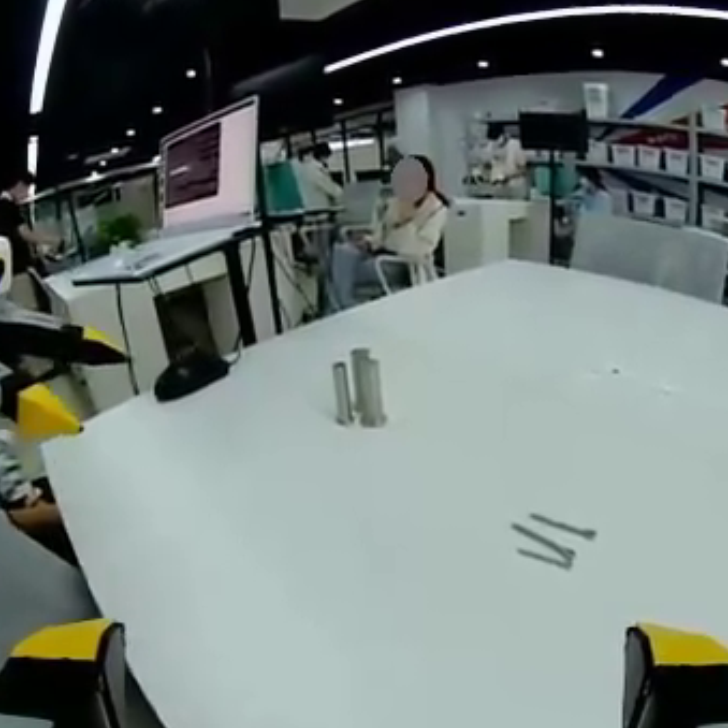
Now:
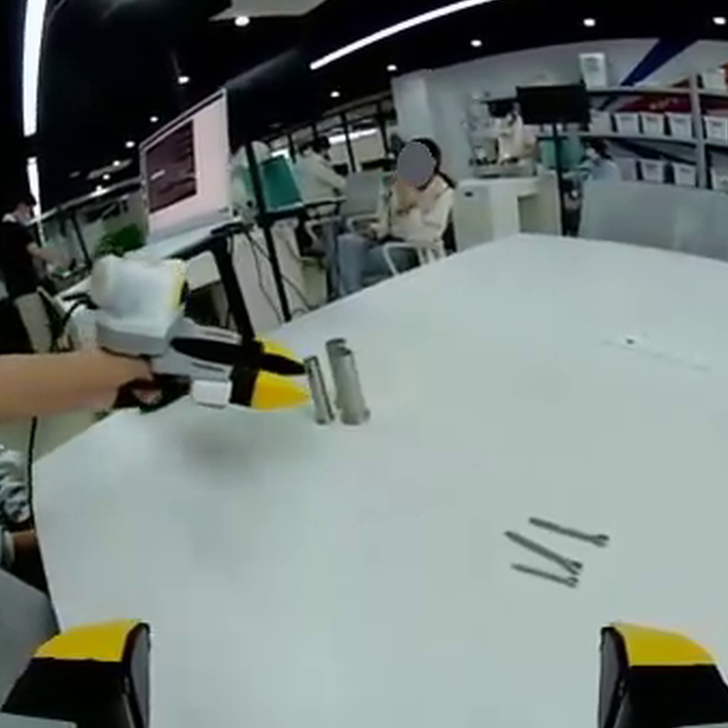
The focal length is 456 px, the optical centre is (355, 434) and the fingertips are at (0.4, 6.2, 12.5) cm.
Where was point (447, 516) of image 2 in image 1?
[460, 509]
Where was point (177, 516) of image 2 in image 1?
[207, 500]
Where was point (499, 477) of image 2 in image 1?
[501, 476]
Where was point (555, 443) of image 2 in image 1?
[550, 453]
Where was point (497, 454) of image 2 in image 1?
[500, 459]
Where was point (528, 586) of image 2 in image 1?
[530, 569]
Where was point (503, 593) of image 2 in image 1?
[508, 577]
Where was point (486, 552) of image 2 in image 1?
[492, 543]
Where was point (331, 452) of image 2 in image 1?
[351, 449]
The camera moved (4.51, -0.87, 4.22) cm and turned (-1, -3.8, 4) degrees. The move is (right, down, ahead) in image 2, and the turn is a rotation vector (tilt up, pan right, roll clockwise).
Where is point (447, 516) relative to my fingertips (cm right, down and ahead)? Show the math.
In image 1: (460, 509)
Lens distortion: small
Without the rotation = (460, 509) rotated by (1, 3.8, -4) degrees = (497, 493)
Parallax in x = 497 − 447 = 50 px
Pixels from centre = 497 − 355 = 142 px
Depth = (focal length × move right − pixels from centre × move ahead) / parallax = (456 × 4.51 − 142 × 4.22) / 50 = (2056.56 − 599.24) / 50 = 1457.32 / 50 = 29.1 cm
Right of the camera ≈ 6.1 cm
Down from the camera ≈ 5.4 cm
Offset = (right, down, depth) − fingertips = (6.1, 5.4, 29.1) − (0.4, 6.2, 12.5) = (5.7, -0.8, 16.6) cm
Would the fingertips close on that exact spot? no
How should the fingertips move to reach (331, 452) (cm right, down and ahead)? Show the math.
In image 1: (351, 449)
Lens distortion: small
Without the rotation = (351, 449) rotated by (1, 3.8, -4) degrees = (382, 440)
Parallax in x = 382 − 331 = 51 px
Pixels from centre = 382 − 355 = 27 px
Depth = (focal length × move right − pixels from centre × move ahead) / parallax = (456 × 4.51 − 27 × 4.22) / 51 = (2056.56 − 113.94) / 51 = 1942.62 / 51 = 38.1 cm
Right of the camera ≈ -1.9 cm
Down from the camera ≈ 1.4 cm
Offset = (right, down, depth) − fingertips = (-1.9, 1.4, 38.1) − (0.4, 6.2, 12.5) = (-2.3, -4.8, 25.6) cm
Would the fingertips close on that exact spot? no
